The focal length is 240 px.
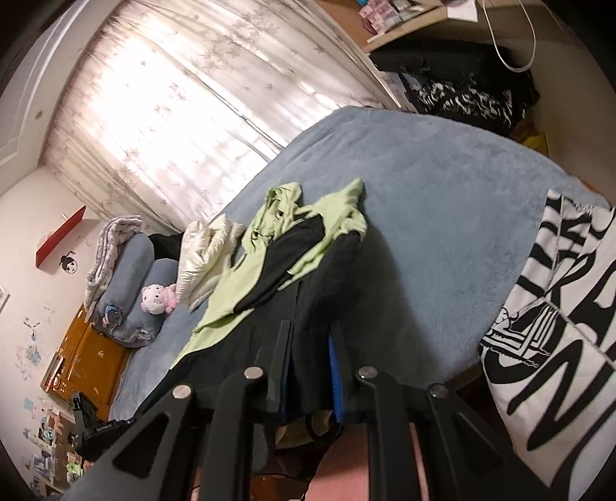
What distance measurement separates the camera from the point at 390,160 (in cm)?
48.0

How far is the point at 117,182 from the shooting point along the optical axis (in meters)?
1.328

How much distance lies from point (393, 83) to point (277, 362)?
58.36 inches

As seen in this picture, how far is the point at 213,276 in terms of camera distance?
0.730 metres

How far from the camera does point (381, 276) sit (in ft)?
1.011

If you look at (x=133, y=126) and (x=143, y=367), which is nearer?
(x=143, y=367)

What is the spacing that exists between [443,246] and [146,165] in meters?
1.883

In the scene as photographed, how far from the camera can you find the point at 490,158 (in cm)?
27.3

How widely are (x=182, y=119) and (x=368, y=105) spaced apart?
1.202 metres

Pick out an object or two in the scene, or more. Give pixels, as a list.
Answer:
- black-and-white printed cloth (558, 328)

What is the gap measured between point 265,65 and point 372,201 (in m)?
1.308

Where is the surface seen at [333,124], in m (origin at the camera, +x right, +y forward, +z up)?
(0.118, 0.986, 0.676)

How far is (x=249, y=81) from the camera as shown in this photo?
1.094 meters

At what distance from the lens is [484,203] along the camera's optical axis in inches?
9.61

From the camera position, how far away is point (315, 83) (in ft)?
3.689

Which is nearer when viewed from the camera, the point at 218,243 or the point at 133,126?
the point at 218,243

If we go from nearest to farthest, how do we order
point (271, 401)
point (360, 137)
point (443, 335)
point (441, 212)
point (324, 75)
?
point (271, 401)
point (443, 335)
point (441, 212)
point (360, 137)
point (324, 75)

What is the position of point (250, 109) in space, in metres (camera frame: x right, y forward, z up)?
(-0.375, 1.225, 0.991)
